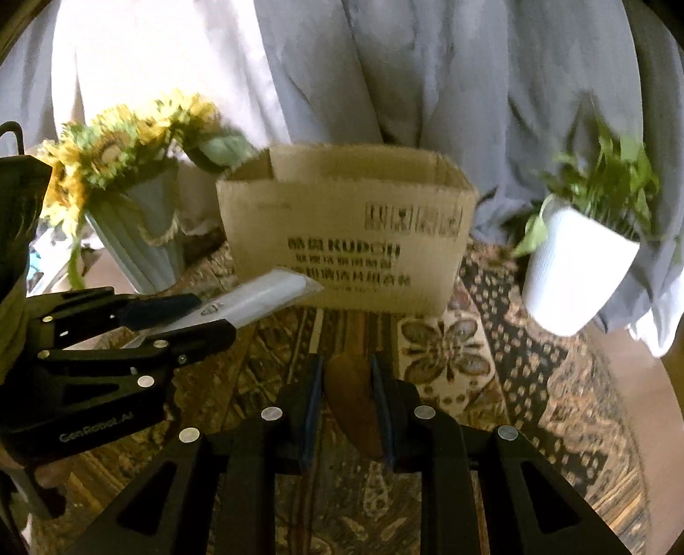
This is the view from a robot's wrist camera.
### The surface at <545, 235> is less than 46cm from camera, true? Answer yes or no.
yes

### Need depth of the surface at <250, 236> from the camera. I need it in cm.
roughly 25.1cm

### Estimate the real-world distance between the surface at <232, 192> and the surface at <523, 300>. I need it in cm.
roughly 36.7cm

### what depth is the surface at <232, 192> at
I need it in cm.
roughly 22.3cm

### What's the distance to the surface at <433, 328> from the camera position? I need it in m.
roughly 0.285m

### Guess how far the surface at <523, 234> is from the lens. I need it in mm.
roughly 376mm

